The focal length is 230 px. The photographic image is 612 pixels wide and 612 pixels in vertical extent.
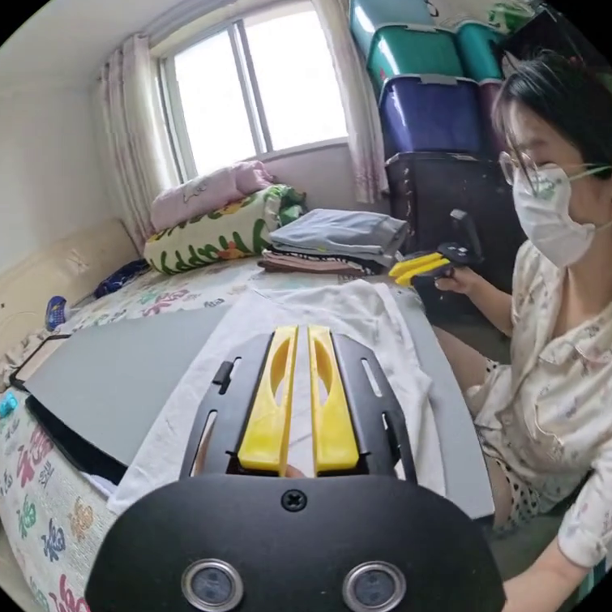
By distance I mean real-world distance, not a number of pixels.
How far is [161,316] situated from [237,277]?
1.683 ft

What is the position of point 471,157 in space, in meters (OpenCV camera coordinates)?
(1.162, -1.068, 1.164)

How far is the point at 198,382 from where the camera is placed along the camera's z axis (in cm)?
57.1

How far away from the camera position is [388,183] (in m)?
1.89

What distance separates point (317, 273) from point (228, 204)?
121.1 centimetres

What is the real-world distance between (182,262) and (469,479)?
232.2 centimetres

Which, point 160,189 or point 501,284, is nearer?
point 501,284

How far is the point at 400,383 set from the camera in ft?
1.47

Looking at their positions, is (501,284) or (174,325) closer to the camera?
(174,325)

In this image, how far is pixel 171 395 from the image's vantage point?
0.54m

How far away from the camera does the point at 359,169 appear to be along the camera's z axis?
1.96 meters

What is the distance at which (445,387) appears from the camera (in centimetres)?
41.2

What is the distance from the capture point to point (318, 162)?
222.8 cm

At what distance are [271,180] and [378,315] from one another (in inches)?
78.23

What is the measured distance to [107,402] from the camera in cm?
54.0

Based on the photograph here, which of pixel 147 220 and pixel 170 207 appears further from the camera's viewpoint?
pixel 147 220

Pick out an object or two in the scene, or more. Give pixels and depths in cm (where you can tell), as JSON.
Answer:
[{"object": "floral pillow", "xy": [220, 233], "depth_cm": 175.4}, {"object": "window", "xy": [265, 87]}]

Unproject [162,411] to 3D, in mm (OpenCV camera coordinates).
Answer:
(-380, 272, 488)
